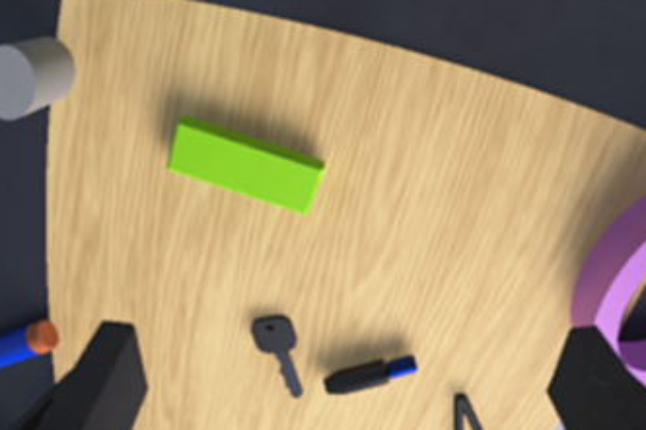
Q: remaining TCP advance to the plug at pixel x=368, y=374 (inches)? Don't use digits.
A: Three inches
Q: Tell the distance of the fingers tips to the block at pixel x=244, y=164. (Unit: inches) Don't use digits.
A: Four inches
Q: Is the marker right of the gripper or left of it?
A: Left
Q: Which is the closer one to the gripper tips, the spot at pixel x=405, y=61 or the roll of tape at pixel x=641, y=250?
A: The spot at pixel x=405, y=61
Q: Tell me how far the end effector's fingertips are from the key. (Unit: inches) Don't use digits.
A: Five inches
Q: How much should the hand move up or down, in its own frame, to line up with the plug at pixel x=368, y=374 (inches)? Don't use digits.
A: Down three inches
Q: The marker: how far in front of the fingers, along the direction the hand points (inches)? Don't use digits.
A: Three inches
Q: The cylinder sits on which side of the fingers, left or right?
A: Left
